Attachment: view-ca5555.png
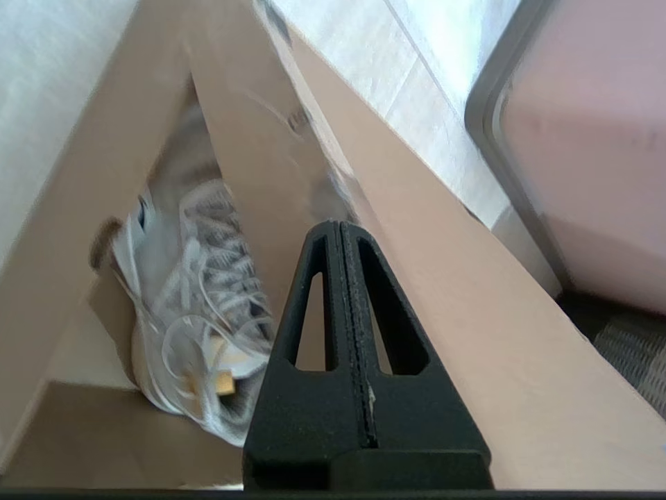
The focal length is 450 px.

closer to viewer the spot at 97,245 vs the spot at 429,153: The spot at 97,245.
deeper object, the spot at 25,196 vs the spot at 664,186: The spot at 664,186.
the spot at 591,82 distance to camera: 494 millimeters.
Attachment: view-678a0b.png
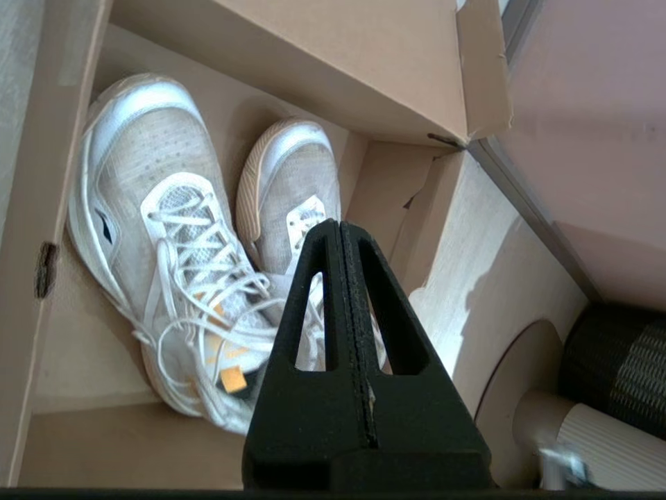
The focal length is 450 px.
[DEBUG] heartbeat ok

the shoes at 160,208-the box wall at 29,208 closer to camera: The box wall.
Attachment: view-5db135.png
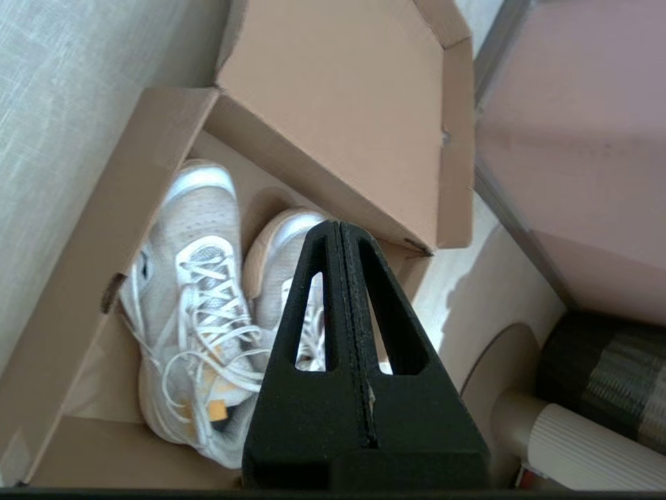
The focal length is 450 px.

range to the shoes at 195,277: 355 millimeters.
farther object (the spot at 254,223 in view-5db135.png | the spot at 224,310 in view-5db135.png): The spot at 254,223 in view-5db135.png.
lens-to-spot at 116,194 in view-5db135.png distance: 314 millimeters.
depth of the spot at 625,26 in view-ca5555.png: 493 millimeters.
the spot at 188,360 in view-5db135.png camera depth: 358 millimeters.
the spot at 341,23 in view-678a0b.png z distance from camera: 294 millimeters.
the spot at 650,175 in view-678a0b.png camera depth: 506 millimeters.
